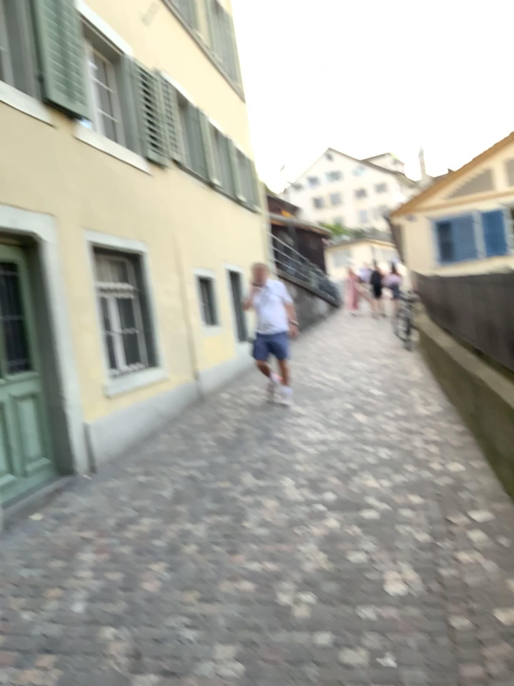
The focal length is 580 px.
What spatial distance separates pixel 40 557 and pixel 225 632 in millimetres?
1535

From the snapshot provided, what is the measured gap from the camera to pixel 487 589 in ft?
8.53

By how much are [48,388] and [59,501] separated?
977mm

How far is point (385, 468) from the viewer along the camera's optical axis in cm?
436

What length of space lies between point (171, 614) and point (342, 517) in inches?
51.5

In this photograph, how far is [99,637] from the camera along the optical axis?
260cm

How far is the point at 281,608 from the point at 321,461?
2.16 m

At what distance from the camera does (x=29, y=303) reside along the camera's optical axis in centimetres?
478

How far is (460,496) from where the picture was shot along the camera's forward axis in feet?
11.9

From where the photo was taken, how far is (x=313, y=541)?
333cm

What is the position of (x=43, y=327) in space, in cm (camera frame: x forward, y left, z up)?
(489, 183, 12)

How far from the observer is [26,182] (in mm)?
4914

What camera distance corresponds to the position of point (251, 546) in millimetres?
3365

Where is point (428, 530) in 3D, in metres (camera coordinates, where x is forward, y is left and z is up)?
(3.25, -0.96, -1.07)

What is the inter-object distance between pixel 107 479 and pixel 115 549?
1427 mm

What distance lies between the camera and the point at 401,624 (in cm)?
244

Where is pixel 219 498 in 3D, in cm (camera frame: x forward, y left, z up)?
(421, 28, -115)
